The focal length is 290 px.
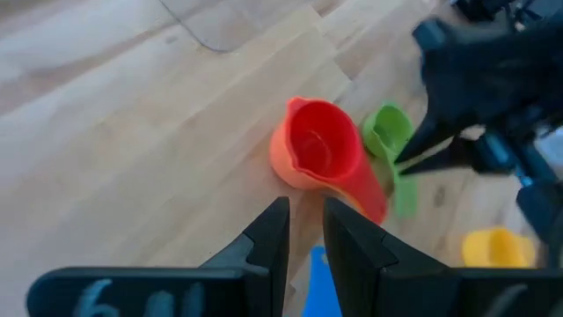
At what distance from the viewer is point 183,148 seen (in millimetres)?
269

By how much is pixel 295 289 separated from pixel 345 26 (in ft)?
1.17

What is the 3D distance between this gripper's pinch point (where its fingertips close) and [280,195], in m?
0.19

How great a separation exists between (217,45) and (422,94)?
12.47 inches

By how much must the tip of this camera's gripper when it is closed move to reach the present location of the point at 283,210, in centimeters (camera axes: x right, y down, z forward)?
(-1.0, -0.3, -1.8)

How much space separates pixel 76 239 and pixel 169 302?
23.4cm

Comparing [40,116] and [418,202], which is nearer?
[40,116]

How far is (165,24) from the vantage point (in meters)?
0.30

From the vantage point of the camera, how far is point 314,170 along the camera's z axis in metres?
0.31

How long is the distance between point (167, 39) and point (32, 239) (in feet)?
0.70

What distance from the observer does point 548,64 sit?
0.15 meters

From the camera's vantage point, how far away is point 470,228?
0.40 metres

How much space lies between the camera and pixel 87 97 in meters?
0.25

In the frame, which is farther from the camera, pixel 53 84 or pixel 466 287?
pixel 53 84

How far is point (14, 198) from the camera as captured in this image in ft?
0.69

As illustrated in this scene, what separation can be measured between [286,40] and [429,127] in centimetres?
21.3

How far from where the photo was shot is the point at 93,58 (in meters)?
0.26

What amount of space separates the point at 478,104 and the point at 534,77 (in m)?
0.03

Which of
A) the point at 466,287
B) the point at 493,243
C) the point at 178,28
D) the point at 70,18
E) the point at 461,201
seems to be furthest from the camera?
the point at 461,201

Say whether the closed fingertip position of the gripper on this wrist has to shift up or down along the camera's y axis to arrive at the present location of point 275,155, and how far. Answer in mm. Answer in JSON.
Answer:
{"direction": "up", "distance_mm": 24}

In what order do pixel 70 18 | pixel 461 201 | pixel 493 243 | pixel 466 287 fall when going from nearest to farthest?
1. pixel 466 287
2. pixel 70 18
3. pixel 493 243
4. pixel 461 201

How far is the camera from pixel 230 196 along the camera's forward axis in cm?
27.4

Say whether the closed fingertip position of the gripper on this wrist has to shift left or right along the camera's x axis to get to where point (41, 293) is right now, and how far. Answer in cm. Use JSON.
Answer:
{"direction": "left", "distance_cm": 4.1}

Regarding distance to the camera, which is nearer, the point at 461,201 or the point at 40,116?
the point at 40,116

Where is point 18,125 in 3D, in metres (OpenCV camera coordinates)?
(-0.209, -0.028, 0.223)

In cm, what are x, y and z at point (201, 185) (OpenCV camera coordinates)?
(-7.6, 2.3, 26.7)

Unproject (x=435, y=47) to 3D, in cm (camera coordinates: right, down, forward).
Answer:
(11.4, -8.6, 21.3)
